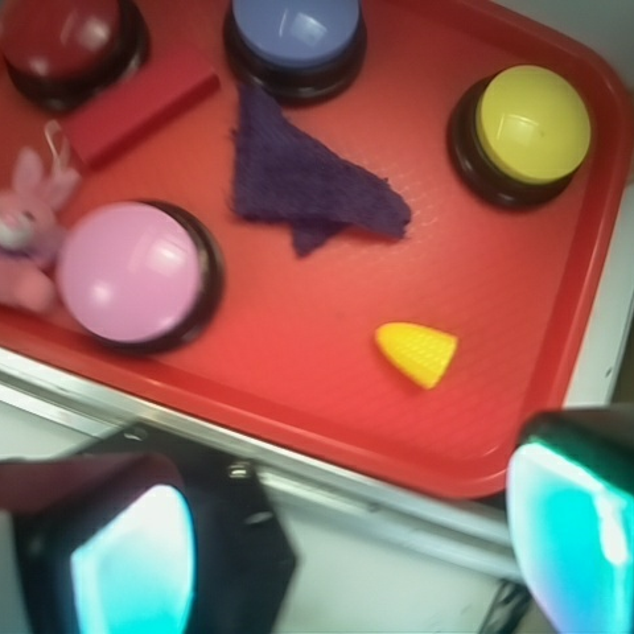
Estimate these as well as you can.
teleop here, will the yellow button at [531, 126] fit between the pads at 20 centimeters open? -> yes
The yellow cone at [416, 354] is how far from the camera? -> 23.4 centimeters
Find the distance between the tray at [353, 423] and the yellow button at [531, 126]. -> 19.5 centimeters
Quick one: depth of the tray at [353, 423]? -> 25.4 centimeters
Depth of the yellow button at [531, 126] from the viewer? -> 23.6 centimeters
